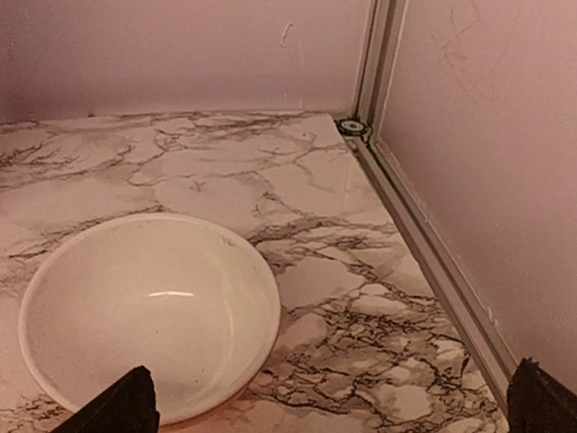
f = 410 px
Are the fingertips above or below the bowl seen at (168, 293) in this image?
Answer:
below
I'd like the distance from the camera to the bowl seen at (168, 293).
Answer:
about 19.9 centimetres
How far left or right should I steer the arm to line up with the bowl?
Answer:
left by 8.5 centimetres
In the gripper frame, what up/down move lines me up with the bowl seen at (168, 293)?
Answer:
down by 4.8 centimetres
